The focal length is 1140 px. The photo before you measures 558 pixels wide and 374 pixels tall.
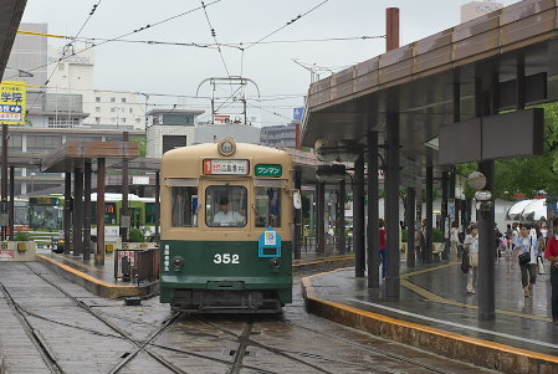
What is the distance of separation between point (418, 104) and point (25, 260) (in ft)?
102

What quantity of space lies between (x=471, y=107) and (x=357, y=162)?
871cm

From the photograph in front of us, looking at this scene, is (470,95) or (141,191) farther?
(141,191)

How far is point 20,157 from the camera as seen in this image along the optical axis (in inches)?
2190

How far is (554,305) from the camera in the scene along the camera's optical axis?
17.7 m

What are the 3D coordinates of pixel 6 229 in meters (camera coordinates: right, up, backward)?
(-13.32, -2.07, -55.44)

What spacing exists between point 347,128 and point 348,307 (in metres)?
6.79

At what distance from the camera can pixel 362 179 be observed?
3205cm

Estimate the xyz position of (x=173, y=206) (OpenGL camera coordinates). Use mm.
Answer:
(-1922, -362, -20655)

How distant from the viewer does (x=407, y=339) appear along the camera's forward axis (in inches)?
687

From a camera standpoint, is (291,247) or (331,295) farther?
(331,295)

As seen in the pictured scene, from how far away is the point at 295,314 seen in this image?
23.1 metres

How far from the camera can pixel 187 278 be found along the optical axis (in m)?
20.3

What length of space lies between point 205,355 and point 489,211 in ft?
17.8

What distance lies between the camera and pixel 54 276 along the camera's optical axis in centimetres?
3705

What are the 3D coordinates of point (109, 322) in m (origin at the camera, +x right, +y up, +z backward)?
(-3.03, -2.43, -20.28)

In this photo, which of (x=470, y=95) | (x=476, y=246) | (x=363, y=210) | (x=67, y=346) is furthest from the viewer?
(x=363, y=210)

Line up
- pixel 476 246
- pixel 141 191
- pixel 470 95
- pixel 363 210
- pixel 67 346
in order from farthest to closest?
pixel 141 191, pixel 363 210, pixel 476 246, pixel 470 95, pixel 67 346

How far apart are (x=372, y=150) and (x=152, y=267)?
23.9 ft

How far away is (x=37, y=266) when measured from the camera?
4422 centimetres

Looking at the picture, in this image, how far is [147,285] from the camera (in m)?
27.9

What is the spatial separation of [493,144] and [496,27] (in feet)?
7.74

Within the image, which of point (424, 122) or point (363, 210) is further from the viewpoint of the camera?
point (363, 210)
